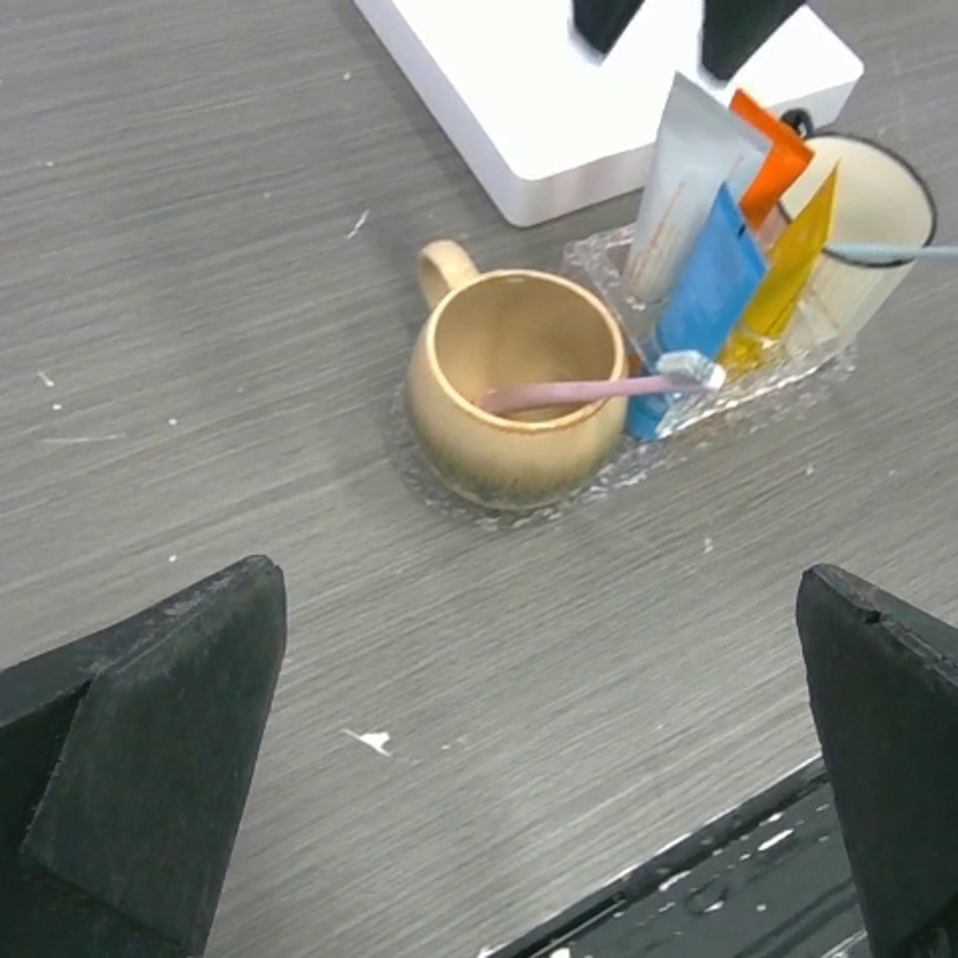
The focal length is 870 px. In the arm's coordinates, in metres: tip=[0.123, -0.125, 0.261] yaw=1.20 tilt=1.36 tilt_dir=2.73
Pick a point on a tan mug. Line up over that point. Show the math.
Tan mug: at (517, 330)
Going straight down, the gripper lands at: (451, 798)
Gap right in the picture ≈ 0.018 m
Gap up in the picture ≈ 0.204 m
Picture right, in the arm's axes = (cos(yaw), sin(yaw)) = (cos(1.20), sin(1.20)) = (0.362, 0.932)
Picture up, in the arm's axes = (-sin(yaw), cos(yaw)) = (-0.932, 0.362)
Move = gap right · picture right + gap up · picture up = 0.018 · (0.362, 0.932) + 0.204 · (-0.932, 0.362) = (-0.184, 0.091) m
Goal = tip + move = (0.123, -0.125) + (-0.184, 0.091) = (-0.061, -0.034) m
Length of the move = √((-0.184)² + 0.091²) = 0.205 m
Lined up before moving (within 0.02 m)? 0.205 ≥ 0.02, so no
